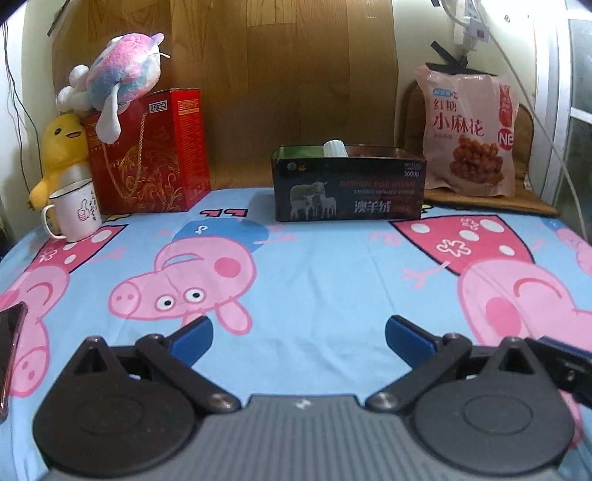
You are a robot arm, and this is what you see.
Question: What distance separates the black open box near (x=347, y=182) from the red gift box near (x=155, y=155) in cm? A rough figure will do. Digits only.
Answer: 29

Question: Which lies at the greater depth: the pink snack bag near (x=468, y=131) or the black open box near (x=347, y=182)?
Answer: pink snack bag

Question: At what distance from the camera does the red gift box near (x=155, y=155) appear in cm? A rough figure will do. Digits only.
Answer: 37

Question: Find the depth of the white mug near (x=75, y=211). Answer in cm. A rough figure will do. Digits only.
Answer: 32

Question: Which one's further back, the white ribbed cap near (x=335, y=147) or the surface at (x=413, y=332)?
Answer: white ribbed cap near (x=335, y=147)

